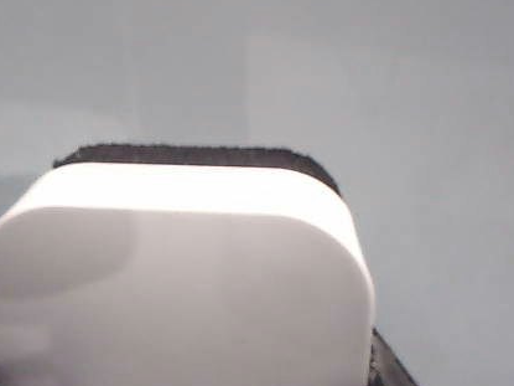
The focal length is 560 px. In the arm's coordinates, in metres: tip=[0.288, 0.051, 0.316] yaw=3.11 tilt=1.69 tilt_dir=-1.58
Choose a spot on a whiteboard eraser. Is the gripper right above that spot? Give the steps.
Whiteboard eraser: at (176, 299)
Going straight down, the gripper lands at: (186, 343)
Offset right in the picture ≈ -0.003 m
Offset up in the picture ≈ -0.005 m (as if seen from straight overhead; perspective puts the point's pixel above the landing spot)
Picture right, in the arm's axes = (cos(yaw), sin(yaw)) = (cos(3.11), sin(3.11)) = (-1.000, 0.032)
Picture up, in the arm's axes = (-sin(yaw), cos(yaw)) = (-0.032, -1.000)
Move = offset right × picture right + offset up × picture up = -0.003 × (-1.000, 0.032) + (-0.005) × (-0.032, -1.000) = (0.003, 0.005) m
Goal = tip + move = (0.288, 0.051) + (0.003, 0.005) = (0.291, 0.056) m
Length of the move = √(0.003² + 0.005²) = 0.006 m
Lined up (within 0.02 m)? 0.006 < 0.02, so yes
